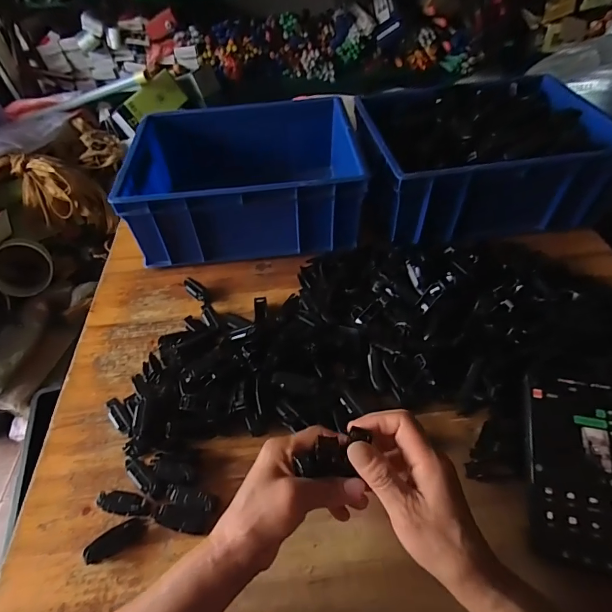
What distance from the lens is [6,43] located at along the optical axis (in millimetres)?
1480

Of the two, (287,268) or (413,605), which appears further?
(287,268)

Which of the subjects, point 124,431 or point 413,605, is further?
point 124,431

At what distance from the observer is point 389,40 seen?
1.575 metres

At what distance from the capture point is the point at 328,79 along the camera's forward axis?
5.448 ft

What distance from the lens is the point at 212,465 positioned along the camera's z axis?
15.08 inches

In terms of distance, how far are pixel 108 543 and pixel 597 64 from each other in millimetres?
1187

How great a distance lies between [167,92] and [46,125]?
439 millimetres

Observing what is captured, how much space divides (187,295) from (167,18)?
1.495 m

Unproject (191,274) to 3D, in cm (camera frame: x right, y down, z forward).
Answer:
(-17.5, -4.8, 58.5)

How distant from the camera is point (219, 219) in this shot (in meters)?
0.528

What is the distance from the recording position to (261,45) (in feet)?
5.200

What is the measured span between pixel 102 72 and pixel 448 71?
1.461m

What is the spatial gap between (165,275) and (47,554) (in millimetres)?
363

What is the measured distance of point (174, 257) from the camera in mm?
575

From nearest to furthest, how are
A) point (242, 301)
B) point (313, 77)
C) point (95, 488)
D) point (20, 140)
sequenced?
point (95, 488)
point (242, 301)
point (20, 140)
point (313, 77)

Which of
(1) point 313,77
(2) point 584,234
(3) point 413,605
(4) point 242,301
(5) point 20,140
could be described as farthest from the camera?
(1) point 313,77

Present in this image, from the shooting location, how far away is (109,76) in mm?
1667

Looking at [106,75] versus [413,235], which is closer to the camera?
[413,235]

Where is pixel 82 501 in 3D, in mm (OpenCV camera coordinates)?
(-219, 190, 370)

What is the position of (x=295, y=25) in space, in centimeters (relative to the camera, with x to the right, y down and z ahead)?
(-4.6, -112.6, 155.7)

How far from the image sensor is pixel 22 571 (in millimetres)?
331

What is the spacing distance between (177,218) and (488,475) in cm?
46.3
